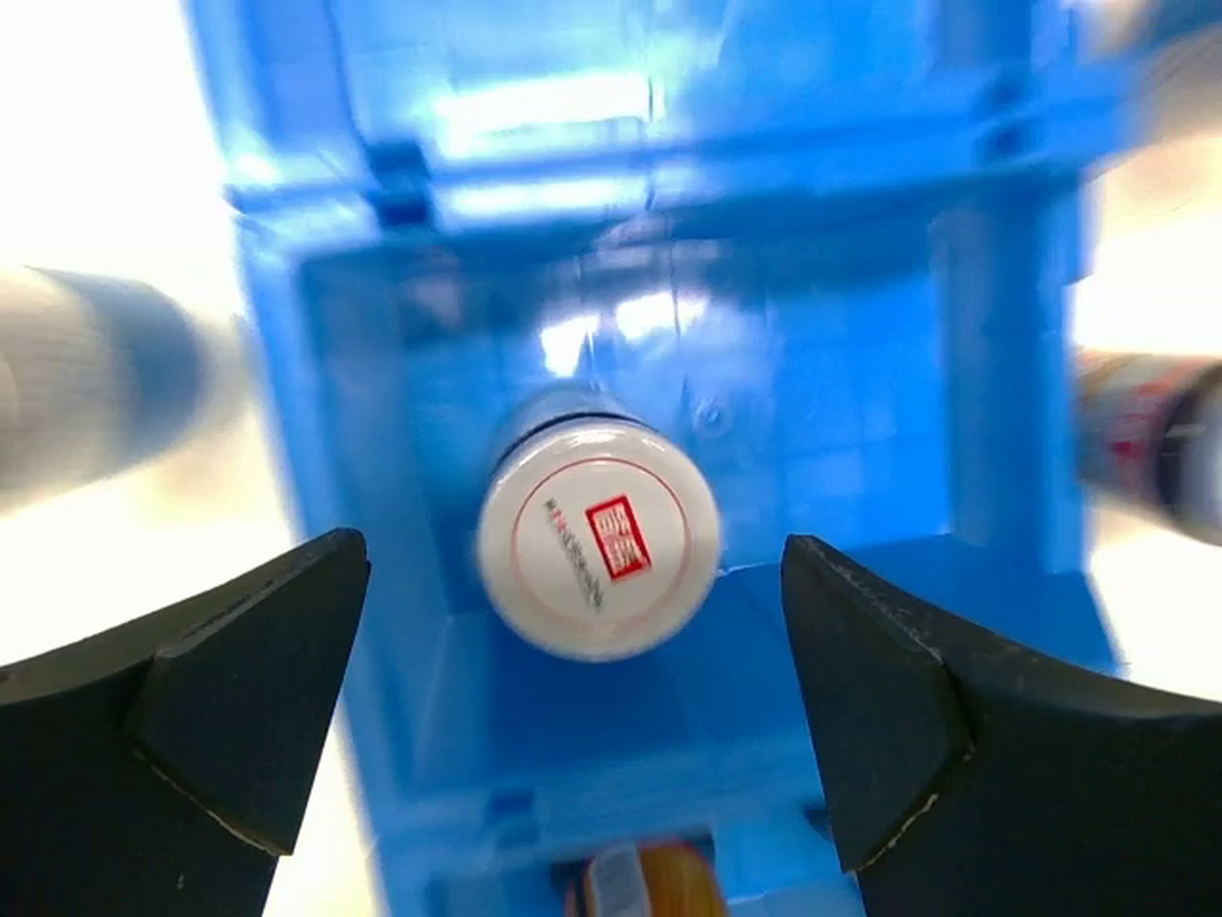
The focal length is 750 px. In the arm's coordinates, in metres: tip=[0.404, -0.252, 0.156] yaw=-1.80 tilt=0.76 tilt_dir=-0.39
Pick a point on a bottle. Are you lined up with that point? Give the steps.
Bottle: pixel (600, 526)
Where the gripper would land if lowered vertically: (551, 506)
Error right in the picture ≈ 0.013 m
Error up in the picture ≈ -0.005 m
Picture right, in the arm's axes = (cos(yaw), sin(yaw)) = (cos(-1.80), sin(-1.80)) = (-0.227, -0.974)
Picture up, in the arm's axes = (-sin(yaw), cos(yaw)) = (0.974, -0.227)
Move = error right · picture right + error up · picture up = 0.013 · (-0.227, -0.974) + (-0.005) · (0.974, -0.227) = (-0.008, -0.012) m
Goal = tip + move = (0.404, -0.252) + (-0.008, -0.012) = (0.396, -0.264) m
Distance to move = √((-0.008)² + (-0.012)²) = 0.014 m
Lined up (within 0.02 m)? 0.014 < 0.02, so yes
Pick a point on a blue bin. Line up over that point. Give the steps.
Blue bin: pixel (566, 201)
Where the gripper would land if lowered vertically: (551, 506)
Error right in the picture ≈ 0.003 m
Error up in the picture ≈ 0.072 m
Picture right, in the arm's axes = (cos(yaw), sin(yaw)) = (cos(-1.80), sin(-1.80)) = (-0.227, -0.974)
Picture up, in the arm's axes = (-sin(yaw), cos(yaw)) = (0.974, -0.227)
Move = error right · picture right + error up · picture up = 0.003 · (-0.227, -0.974) + 0.072 · (0.974, -0.227) = (0.069, -0.019) m
Goal = tip + move = (0.404, -0.252) + (0.069, -0.019) = (0.473, -0.271) m
Distance to move = √(0.069² + (-0.019)²) = 0.072 m
Lined up already (within 0.02 m)? 0.072 ≥ 0.02, so no
